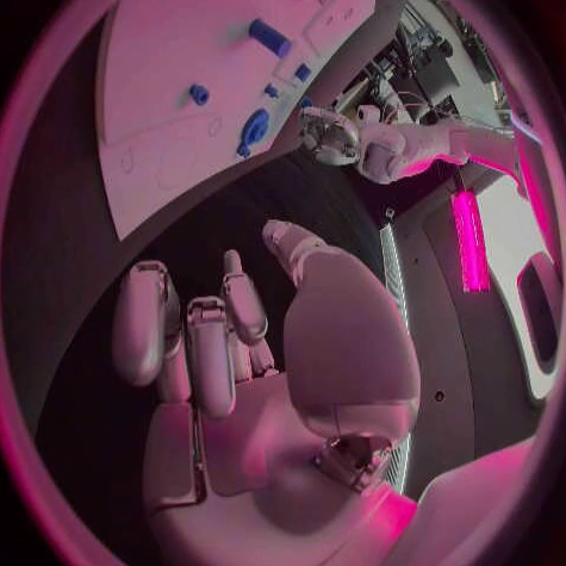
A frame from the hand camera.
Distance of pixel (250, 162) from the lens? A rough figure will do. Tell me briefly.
15 inches.
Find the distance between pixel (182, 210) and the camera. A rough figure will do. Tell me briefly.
10 inches, roughly.
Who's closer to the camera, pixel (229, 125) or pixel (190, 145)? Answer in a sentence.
Pixel (190, 145) is in front.
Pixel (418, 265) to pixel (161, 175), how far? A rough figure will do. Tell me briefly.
approx 104 inches
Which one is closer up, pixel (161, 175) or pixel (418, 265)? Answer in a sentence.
The nearer one is pixel (161, 175).
